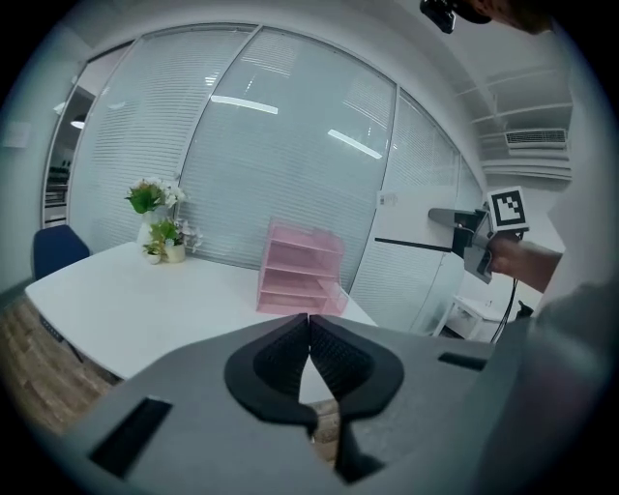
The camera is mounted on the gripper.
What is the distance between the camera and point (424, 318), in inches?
57.5 in
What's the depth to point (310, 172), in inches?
28.6 in
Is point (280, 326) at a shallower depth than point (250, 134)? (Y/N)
Y
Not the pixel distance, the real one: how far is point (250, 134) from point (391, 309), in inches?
64.8 in
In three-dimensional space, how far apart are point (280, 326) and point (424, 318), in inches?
86.3 in
